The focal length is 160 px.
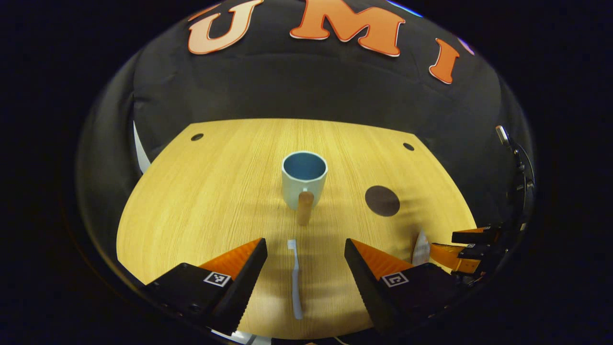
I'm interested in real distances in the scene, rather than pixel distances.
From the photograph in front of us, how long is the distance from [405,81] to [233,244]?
2.338 feet

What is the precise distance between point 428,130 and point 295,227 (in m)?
0.738

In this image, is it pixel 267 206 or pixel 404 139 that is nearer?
pixel 267 206

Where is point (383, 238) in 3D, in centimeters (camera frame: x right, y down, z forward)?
(14.1, 13.1, 23.1)

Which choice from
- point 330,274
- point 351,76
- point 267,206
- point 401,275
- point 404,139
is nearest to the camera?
point 401,275

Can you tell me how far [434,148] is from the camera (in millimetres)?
474

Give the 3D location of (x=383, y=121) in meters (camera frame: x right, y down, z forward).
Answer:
(0.313, -0.248, 0.528)

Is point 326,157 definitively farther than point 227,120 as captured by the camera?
No

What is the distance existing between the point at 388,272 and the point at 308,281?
0.155 meters

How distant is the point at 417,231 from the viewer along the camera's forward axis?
0.787 ft

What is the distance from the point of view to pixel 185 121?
489 mm

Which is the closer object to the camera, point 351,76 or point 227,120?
point 351,76

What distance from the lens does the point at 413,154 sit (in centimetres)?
44.2

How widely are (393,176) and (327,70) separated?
40.7cm

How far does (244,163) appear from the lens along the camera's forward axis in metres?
0.349

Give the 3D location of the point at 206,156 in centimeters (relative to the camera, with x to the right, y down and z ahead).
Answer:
(-27.7, -5.9, 35.9)

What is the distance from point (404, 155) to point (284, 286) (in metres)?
0.517

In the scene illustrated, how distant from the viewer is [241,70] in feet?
1.147

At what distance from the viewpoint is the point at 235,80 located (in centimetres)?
37.9

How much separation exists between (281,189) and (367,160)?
24.3 centimetres

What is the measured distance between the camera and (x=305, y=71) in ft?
1.221

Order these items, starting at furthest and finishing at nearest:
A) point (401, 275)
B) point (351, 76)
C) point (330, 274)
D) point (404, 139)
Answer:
point (404, 139) > point (351, 76) > point (330, 274) > point (401, 275)

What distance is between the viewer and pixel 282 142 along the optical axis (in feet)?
1.395
